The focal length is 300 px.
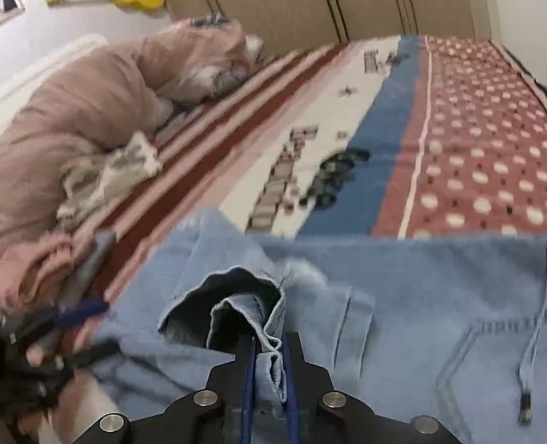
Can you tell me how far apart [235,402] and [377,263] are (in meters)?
0.187

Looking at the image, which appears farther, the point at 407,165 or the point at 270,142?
the point at 270,142

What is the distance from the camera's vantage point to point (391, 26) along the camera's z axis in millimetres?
1481

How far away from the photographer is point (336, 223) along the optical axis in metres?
0.308

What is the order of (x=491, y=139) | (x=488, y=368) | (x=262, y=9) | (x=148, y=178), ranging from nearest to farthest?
(x=488, y=368)
(x=491, y=139)
(x=148, y=178)
(x=262, y=9)

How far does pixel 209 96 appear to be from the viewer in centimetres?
92.0

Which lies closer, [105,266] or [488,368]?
[488,368]

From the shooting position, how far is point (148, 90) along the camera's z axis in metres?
0.810

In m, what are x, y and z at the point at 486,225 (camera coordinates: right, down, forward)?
(0.197, -0.004, 0.230)

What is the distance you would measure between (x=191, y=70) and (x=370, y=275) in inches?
35.81

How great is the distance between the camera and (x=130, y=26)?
5.583ft

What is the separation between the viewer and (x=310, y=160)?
0.425 meters

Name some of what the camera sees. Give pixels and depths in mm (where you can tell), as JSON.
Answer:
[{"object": "drawstring", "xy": [530, 362]}, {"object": "pants", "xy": [466, 322], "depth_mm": 166}, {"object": "pant leg", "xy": [241, 302]}, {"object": "pink quilt", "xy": [74, 126], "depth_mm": 662}]

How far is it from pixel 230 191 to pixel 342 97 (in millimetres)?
337

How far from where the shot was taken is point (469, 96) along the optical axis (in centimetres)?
45.2

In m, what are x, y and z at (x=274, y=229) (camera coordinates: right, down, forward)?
(0.002, 0.009, 0.336)

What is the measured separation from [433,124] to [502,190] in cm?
18.7

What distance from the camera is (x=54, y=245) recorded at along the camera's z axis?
0.355 metres
